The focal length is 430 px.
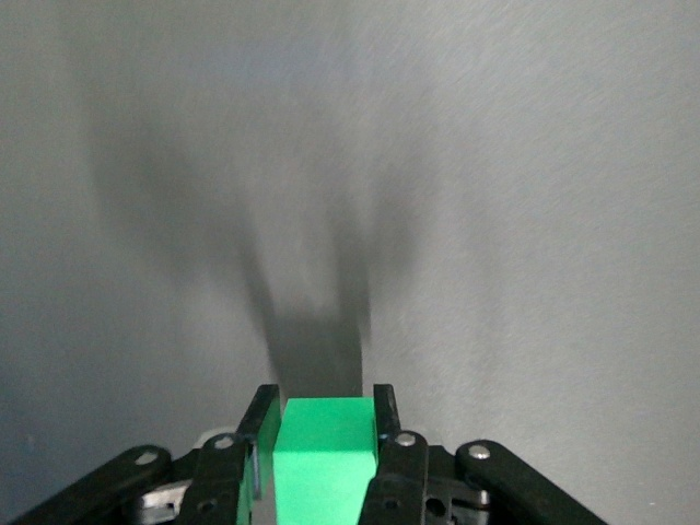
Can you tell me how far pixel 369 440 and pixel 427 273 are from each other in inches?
2.88

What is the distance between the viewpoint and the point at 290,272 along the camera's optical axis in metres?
0.180

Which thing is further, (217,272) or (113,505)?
(217,272)

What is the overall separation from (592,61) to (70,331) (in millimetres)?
243

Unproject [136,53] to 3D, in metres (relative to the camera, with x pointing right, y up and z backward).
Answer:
(-0.083, 0.082, -0.160)

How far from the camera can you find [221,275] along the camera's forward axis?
0.597 feet

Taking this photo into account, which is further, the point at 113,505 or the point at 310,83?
the point at 310,83

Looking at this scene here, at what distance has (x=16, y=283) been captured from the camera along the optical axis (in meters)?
0.185

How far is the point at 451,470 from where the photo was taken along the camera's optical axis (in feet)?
0.362

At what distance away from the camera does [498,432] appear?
0.632ft

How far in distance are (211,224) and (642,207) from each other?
17.4cm

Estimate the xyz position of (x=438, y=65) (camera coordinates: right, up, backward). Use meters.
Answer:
(0.031, 0.075, -0.157)

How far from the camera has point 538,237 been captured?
0.172 m

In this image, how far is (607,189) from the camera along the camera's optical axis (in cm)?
16.5

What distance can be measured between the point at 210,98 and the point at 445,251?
11.1 centimetres

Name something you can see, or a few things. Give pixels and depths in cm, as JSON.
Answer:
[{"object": "green cube", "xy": [324, 458], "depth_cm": 12.8}]

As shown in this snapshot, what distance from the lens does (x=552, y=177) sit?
0.543ft
